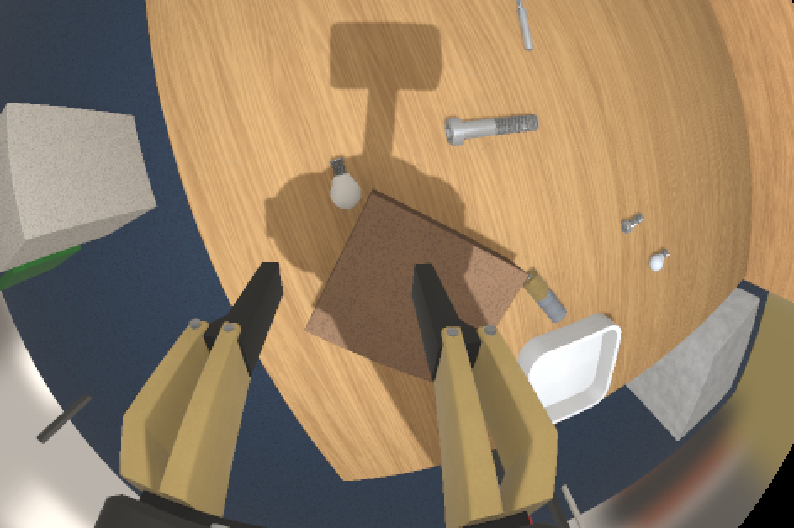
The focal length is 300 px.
1. Give the horizontal offset in the image from the fingertips to the bolt at 488,126. Use cm.
right: 11.8
2. How deep is the tray at 572,369 relative to the fingertips, in the gripper's pointing direction? Use cm. Leave out the unit.
7.2
3. I need to know which of the box at 382,285 and the battery at 544,296 is closer to the gripper fingertips.
box
4. distance left right from fingers to the spot at 594,86? Use cm.
right: 26.2
